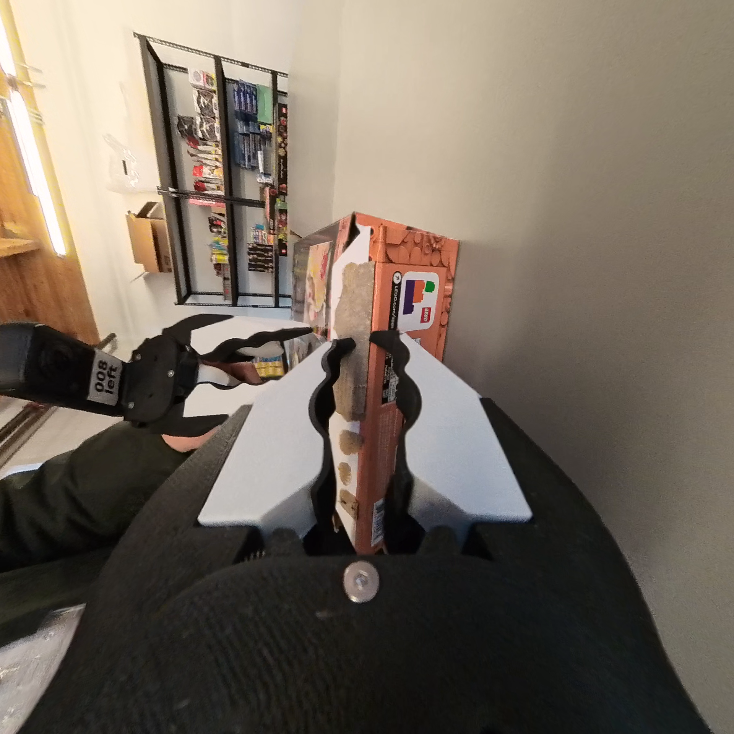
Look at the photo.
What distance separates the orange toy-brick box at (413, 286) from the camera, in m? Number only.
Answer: 0.155
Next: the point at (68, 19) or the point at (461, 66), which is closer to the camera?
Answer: point at (461, 66)
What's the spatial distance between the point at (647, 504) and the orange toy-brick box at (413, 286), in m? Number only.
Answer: 0.119
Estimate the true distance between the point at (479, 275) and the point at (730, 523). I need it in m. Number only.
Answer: 0.121
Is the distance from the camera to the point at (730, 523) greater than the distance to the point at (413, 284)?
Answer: No.
